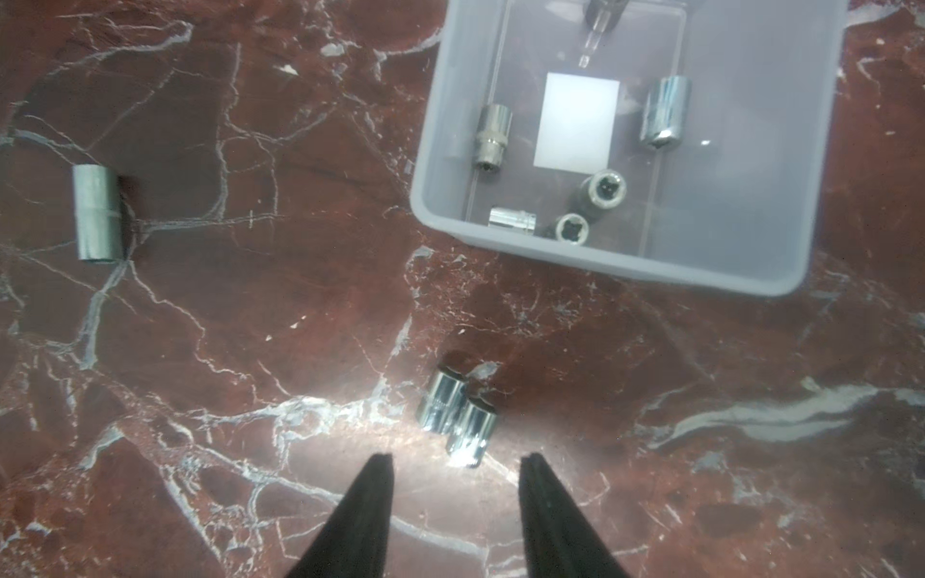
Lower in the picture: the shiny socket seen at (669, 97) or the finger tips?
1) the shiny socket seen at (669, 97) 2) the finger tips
2
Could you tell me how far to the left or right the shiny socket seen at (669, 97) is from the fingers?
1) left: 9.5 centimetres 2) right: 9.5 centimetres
2
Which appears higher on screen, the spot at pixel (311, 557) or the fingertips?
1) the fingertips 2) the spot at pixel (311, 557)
1
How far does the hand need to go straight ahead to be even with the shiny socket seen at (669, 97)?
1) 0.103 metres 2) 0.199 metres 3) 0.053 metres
1
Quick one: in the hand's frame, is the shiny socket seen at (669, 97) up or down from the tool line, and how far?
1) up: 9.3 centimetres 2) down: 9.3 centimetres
1
